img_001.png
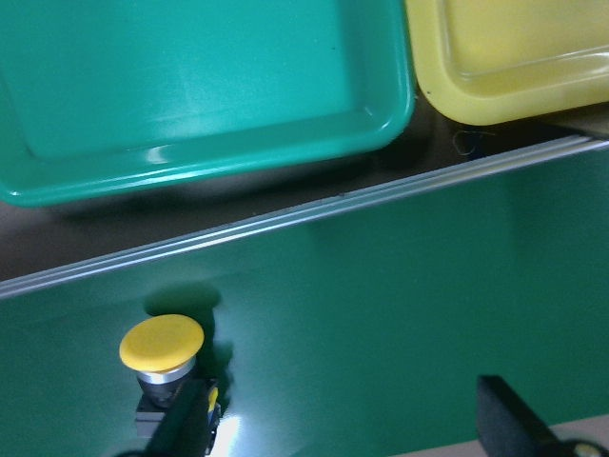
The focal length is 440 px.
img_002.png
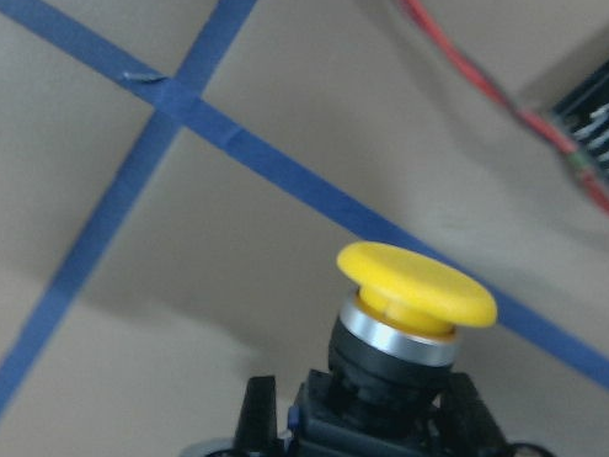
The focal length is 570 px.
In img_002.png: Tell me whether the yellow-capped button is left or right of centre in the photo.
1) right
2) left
1
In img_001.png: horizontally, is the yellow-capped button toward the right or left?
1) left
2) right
1
